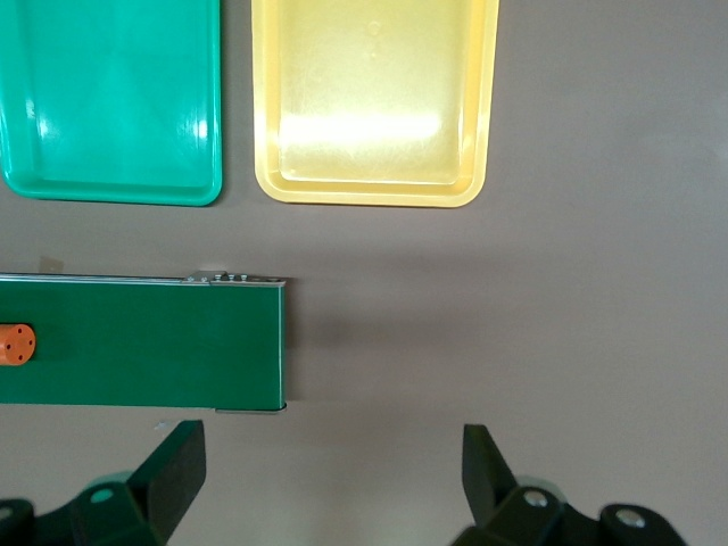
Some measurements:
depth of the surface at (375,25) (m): 0.495
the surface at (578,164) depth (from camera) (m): 0.530
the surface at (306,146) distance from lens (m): 0.522
